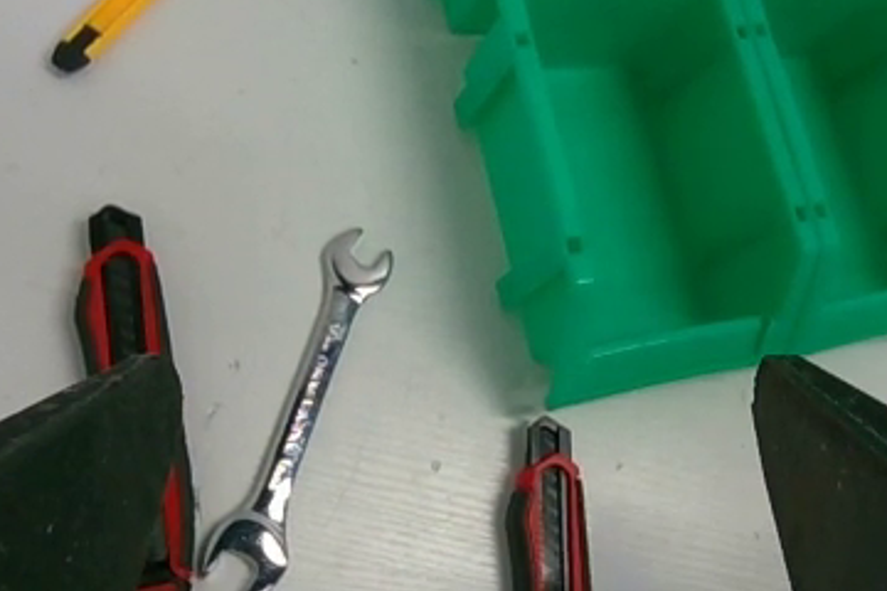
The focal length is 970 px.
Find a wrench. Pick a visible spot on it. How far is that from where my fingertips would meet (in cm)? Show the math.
Where the fingertips would meet: pixel (462, 375), depth ~ 14.9 cm
Wrench: pixel (252, 533), depth ~ 36.6 cm
Ahead = object depth - fingertip depth = 36.6 - 14.9 = 21.7 cm
Right of the fingertips ~ -8.9 cm
Down from the fingertips ~ 8.4 cm
Distance = sqrt(ahead**2 + right**2 + down**2) = sqrt(21.7**2 + (-8.9)**2 + 8.4**2) = 24.9 cm
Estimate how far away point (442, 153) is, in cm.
44.6
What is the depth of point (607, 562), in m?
0.417
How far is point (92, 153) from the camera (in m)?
0.391
